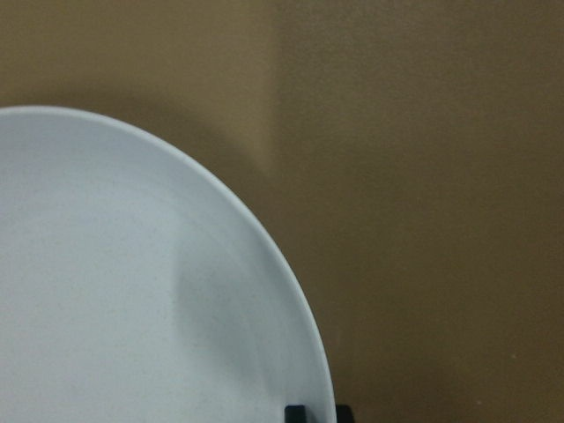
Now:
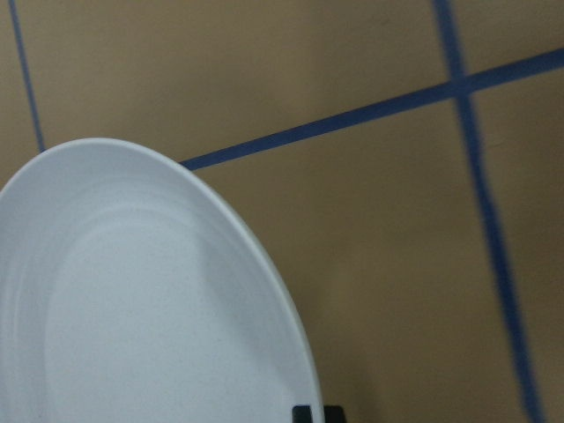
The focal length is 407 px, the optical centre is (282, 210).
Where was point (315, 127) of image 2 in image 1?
out of view
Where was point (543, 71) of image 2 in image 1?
out of view
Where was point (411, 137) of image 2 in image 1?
out of view
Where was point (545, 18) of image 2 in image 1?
out of view
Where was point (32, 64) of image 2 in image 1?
out of view
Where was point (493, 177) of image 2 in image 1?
out of view
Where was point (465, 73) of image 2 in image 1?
out of view
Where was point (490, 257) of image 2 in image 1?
out of view
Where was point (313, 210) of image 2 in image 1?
out of view
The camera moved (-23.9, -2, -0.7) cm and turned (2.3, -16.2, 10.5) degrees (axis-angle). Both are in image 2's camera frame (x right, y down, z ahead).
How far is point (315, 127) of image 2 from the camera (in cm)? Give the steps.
Match in image 1: out of view, so can't triangulate
Depth by eye: about 27.8 cm
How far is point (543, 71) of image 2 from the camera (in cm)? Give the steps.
Match in image 1: out of view, so can't triangulate
Depth by eye: about 22.3 cm
